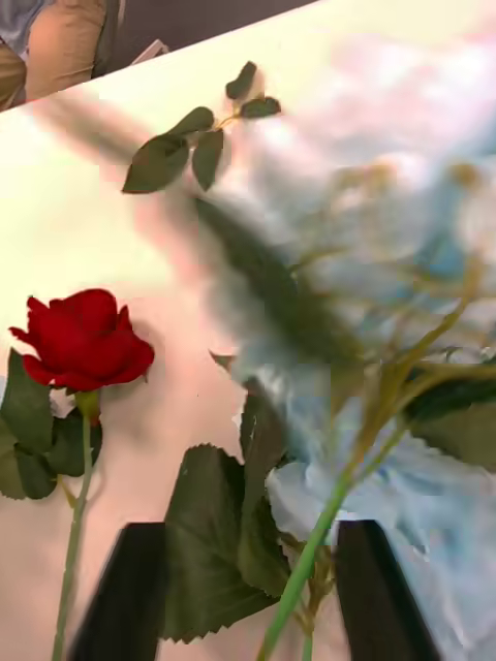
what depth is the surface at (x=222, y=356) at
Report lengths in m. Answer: 0.269 m
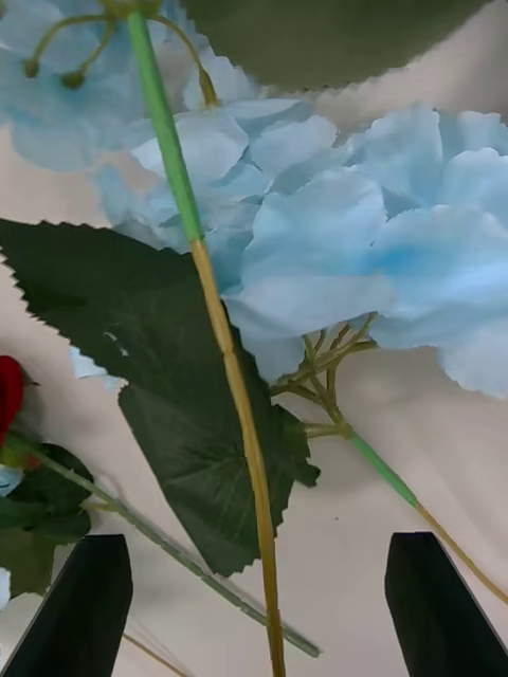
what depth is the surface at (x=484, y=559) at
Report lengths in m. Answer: 0.198 m
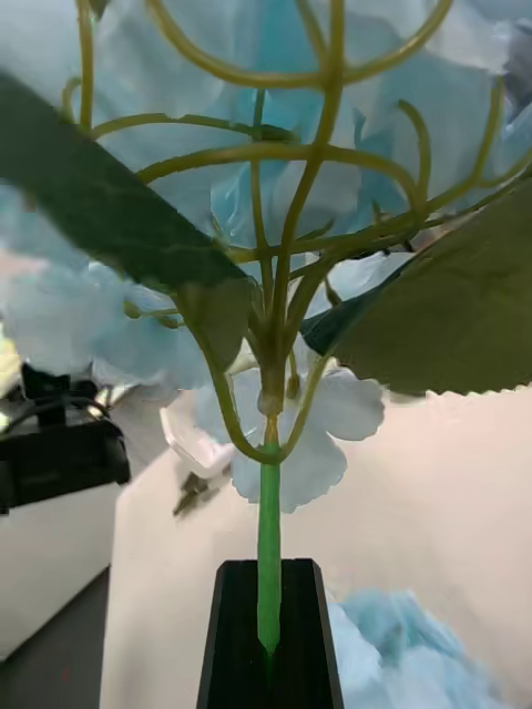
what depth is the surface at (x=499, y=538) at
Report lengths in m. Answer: 0.367 m
